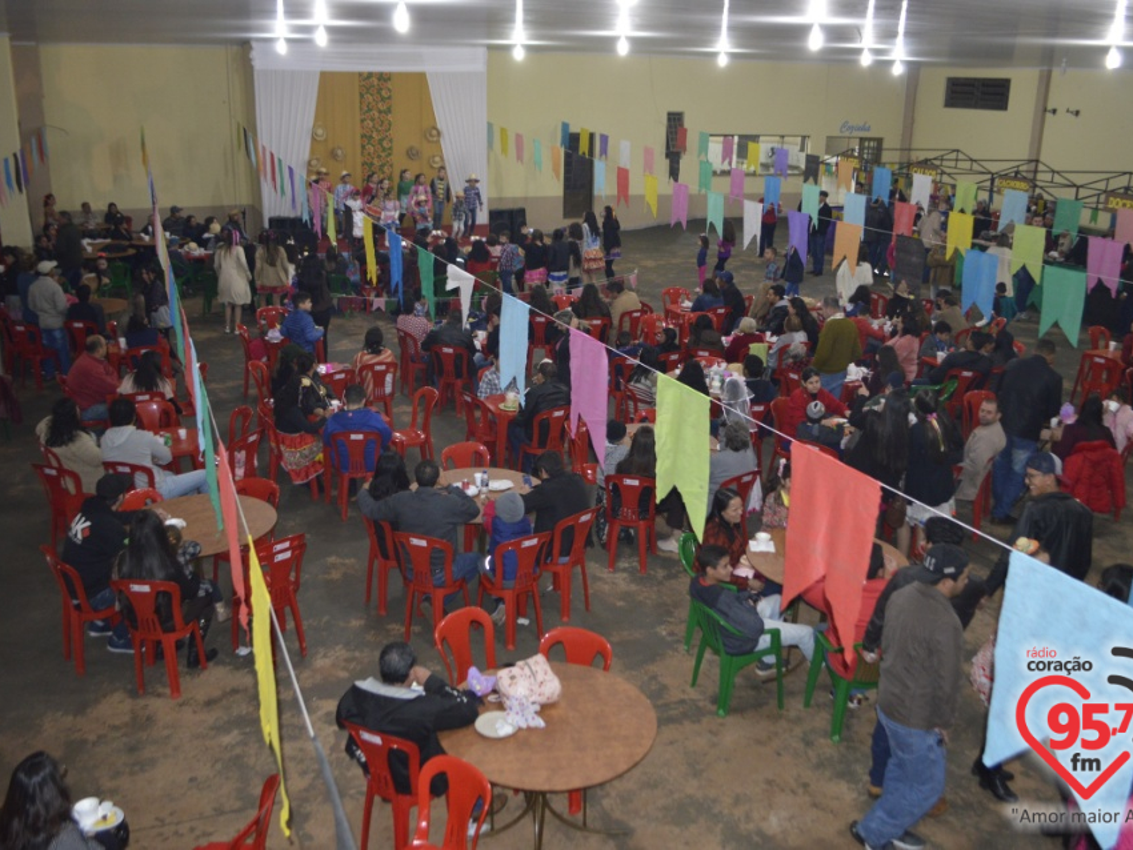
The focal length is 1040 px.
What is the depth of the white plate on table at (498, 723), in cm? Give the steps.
Endpoints: (473, 725), (516, 725)
True size ≈ 19.7 cm
Size in pixels = 516 − 473 = 43 px
Depth = focal length × true size / size in pixels = 1040 × 19.7 / 43 = 476.5 cm
